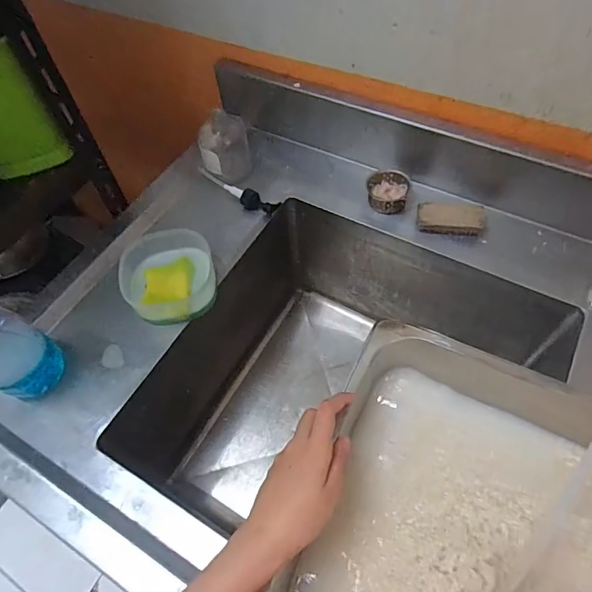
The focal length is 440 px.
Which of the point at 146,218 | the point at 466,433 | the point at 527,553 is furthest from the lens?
the point at 146,218

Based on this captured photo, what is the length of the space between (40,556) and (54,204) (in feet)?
3.48

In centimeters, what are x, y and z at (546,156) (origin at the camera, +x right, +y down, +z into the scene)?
(36.8, -20.5, 65.1)

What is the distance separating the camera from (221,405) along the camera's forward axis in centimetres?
87.3

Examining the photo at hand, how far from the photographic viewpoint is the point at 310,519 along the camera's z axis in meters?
0.35

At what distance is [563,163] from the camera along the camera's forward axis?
0.64 m

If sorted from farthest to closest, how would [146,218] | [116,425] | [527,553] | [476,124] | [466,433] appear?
[146,218], [476,124], [116,425], [466,433], [527,553]

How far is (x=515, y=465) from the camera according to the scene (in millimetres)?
460

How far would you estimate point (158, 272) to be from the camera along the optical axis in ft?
2.18

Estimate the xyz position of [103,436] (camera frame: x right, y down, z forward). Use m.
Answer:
(-0.249, 0.182, 0.572)

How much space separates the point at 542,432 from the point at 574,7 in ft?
1.57

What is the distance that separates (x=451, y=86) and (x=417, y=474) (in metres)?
0.53

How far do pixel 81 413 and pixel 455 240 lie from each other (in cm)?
61.1

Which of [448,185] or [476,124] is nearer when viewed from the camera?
[476,124]

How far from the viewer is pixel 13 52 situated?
56.1 centimetres

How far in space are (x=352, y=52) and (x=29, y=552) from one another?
4.839ft

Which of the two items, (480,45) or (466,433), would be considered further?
(480,45)

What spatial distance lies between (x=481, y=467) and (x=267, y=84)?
2.376ft

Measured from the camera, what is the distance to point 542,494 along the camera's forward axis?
44.2 cm

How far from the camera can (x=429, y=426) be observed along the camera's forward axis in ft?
1.59

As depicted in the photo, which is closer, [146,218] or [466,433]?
[466,433]

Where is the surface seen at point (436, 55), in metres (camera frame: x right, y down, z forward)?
(0.198, -0.338, 0.620)

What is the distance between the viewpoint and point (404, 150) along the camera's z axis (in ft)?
2.56
